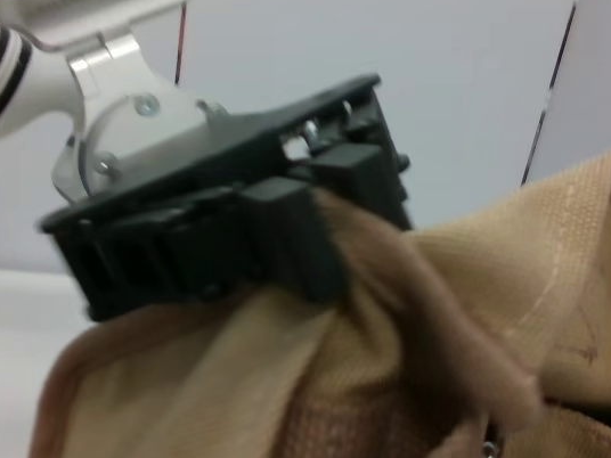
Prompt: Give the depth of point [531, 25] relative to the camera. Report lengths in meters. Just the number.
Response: 0.755

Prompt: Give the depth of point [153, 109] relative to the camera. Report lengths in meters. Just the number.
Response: 0.278

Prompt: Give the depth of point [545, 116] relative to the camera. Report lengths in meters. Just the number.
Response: 0.786

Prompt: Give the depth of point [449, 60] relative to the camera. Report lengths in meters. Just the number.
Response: 0.754

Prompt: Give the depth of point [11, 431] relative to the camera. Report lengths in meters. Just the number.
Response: 0.515

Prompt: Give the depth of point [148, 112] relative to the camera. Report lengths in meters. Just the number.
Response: 0.277

